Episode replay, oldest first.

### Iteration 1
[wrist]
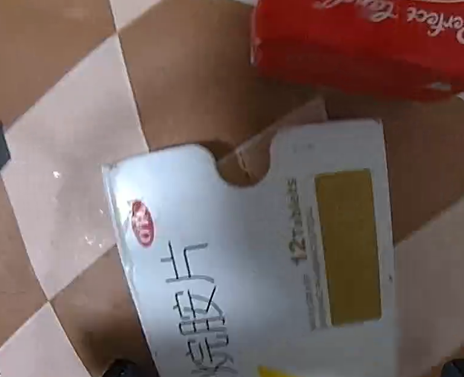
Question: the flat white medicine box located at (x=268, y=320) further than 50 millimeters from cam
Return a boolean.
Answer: True

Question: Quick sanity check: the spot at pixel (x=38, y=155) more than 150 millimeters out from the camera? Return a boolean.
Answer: False


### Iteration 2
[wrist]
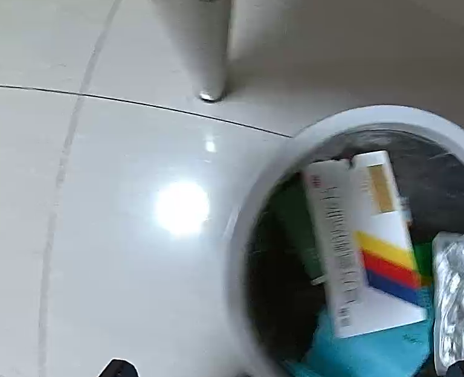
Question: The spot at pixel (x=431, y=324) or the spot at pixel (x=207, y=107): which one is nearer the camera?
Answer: The spot at pixel (x=431, y=324).

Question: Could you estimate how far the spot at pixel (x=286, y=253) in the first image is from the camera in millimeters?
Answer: Approx. 80 millimeters.

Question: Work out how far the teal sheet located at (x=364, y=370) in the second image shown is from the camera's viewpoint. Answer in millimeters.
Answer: Approx. 243 millimeters.

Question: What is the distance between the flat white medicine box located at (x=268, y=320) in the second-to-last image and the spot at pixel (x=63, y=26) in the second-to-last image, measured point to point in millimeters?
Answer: Approx. 87 millimeters.

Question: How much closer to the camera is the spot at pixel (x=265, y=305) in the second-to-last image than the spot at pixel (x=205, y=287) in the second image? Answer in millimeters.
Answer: 427 millimeters.

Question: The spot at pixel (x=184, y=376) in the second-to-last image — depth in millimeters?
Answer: Approx. 84 millimeters.

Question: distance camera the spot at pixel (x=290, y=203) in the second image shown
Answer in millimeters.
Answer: Approx. 312 millimeters.

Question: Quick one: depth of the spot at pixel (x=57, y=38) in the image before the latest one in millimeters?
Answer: Approx. 78 millimeters.

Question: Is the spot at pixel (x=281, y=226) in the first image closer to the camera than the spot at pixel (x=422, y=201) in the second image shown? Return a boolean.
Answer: True

